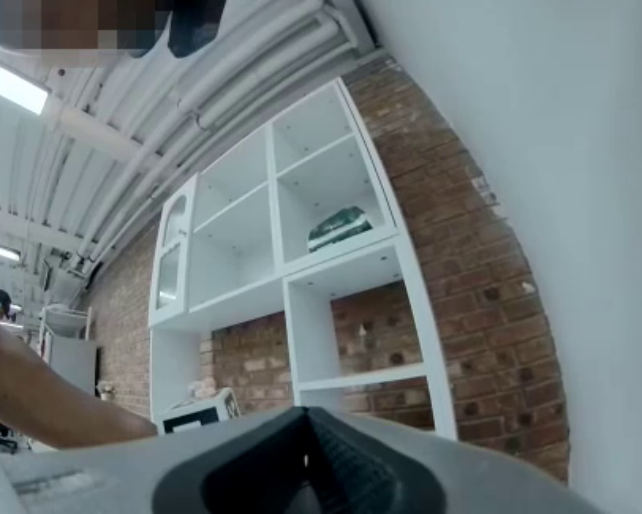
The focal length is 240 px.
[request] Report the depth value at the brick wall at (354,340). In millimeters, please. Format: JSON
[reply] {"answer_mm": 762}
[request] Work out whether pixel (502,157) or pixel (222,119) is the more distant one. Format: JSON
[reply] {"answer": "pixel (222,119)"}
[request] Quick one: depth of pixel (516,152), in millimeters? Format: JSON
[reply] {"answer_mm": 479}
